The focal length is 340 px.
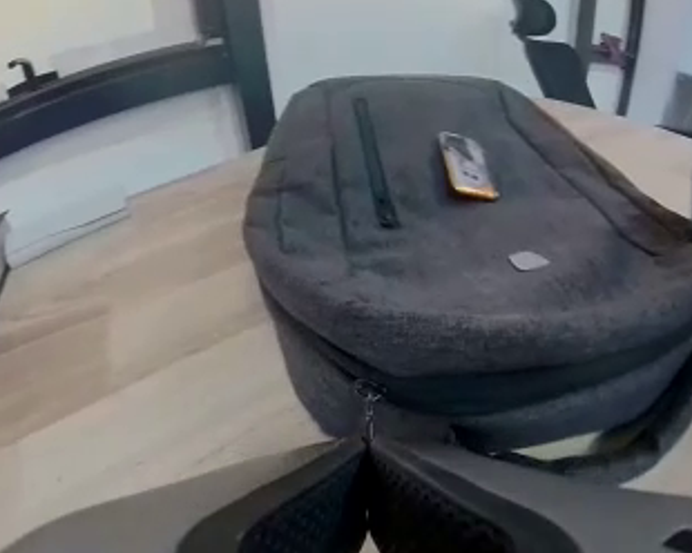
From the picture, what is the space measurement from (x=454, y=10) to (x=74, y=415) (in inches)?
49.64

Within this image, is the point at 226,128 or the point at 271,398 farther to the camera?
the point at 226,128

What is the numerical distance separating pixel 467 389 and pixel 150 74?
788 millimetres

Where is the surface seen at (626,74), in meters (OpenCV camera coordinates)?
(1.786, -1.305, 1.583)

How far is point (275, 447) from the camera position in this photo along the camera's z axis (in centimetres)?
14.4

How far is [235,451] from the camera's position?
0.470 ft

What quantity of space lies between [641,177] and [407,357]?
1.509ft

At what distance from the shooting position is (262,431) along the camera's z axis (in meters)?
0.151

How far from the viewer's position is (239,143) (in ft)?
2.511

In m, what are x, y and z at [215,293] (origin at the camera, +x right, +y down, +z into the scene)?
(-0.094, 0.012, 0.235)

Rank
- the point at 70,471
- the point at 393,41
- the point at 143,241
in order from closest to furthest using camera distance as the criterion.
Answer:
the point at 70,471
the point at 143,241
the point at 393,41

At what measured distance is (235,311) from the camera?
21.9cm

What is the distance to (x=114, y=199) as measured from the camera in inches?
14.17

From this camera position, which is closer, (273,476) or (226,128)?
(273,476)

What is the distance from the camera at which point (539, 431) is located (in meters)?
0.121

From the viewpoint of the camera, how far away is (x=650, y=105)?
177.8 cm

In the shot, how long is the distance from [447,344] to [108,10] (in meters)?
0.867

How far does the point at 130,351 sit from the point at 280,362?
105 millimetres

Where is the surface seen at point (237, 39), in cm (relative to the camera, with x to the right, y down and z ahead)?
(-22.6, -49.2, 59.9)

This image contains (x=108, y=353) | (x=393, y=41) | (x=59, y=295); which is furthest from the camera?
(x=393, y=41)

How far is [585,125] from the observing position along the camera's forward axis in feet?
1.791

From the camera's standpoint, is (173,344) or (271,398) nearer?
(271,398)

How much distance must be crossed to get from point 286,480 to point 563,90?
1225 mm
